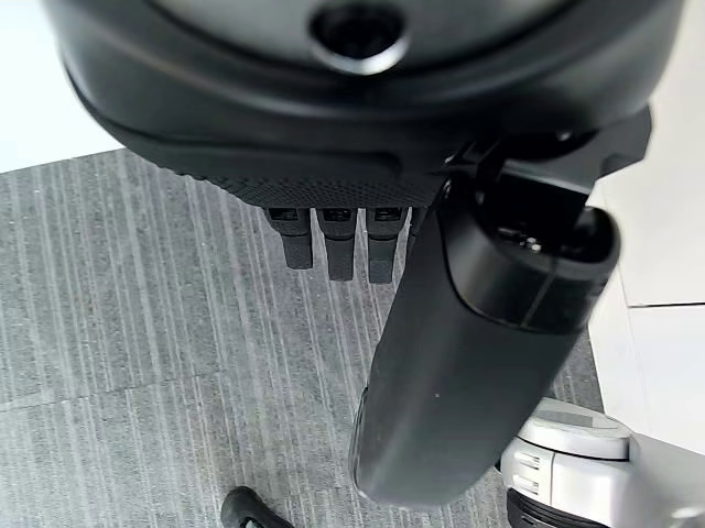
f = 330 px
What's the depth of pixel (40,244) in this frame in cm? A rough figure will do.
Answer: About 54 cm
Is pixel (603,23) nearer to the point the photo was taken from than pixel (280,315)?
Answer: Yes
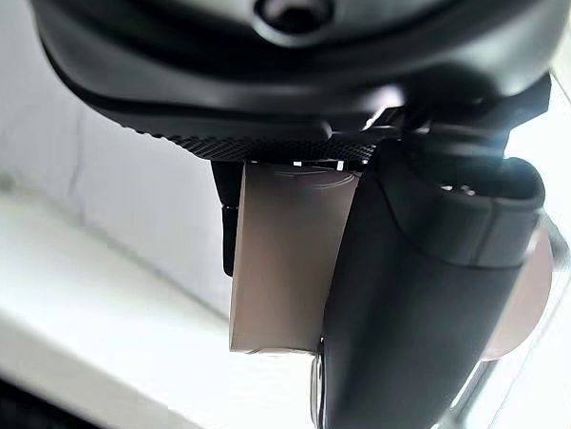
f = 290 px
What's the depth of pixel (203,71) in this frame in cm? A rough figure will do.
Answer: About 5 cm
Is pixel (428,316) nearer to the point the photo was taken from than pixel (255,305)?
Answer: Yes
